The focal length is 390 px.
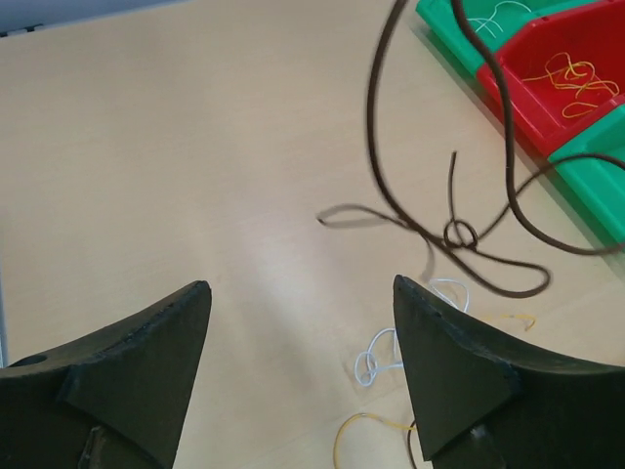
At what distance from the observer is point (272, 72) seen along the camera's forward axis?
43.2 centimetres

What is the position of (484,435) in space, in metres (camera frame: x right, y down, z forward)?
(0.032, 0.037, 0.071)

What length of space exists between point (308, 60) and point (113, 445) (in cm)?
44.3

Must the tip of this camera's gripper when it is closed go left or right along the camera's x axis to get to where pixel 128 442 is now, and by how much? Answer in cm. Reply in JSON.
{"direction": "left", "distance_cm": 3.6}

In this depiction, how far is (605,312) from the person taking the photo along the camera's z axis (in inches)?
12.91

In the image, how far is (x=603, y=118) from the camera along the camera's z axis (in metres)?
0.34

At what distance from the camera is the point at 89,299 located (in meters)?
0.31

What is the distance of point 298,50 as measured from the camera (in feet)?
1.48

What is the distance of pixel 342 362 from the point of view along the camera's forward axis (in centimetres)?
29.6

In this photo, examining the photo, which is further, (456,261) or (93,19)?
(93,19)

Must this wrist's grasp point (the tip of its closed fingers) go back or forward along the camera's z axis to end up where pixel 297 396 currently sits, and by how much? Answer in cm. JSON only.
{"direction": "forward", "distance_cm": 13.5}

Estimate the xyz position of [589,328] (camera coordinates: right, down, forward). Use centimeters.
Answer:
(23.1, 7.7, 32.0)

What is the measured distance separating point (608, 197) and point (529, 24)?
0.604ft

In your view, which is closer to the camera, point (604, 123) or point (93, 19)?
point (604, 123)

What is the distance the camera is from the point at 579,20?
0.39 m

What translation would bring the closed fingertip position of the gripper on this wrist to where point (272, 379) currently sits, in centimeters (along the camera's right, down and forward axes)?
(-2.6, 8.7, 13.9)

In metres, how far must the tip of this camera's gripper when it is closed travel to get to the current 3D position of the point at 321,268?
0.18

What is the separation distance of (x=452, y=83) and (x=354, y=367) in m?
0.34

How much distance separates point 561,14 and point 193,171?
39.3 cm

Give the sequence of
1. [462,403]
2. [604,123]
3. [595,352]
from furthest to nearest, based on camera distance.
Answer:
[604,123], [595,352], [462,403]

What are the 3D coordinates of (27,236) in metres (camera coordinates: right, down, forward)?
(-0.246, 0.000, 0.328)

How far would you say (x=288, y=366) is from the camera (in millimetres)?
293

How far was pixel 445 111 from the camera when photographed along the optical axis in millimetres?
421

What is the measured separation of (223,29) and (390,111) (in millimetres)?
227

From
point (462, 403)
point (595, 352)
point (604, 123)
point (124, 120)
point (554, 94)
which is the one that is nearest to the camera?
point (462, 403)

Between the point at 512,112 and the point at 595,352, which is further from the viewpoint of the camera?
the point at 512,112

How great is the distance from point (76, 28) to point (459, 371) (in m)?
0.55
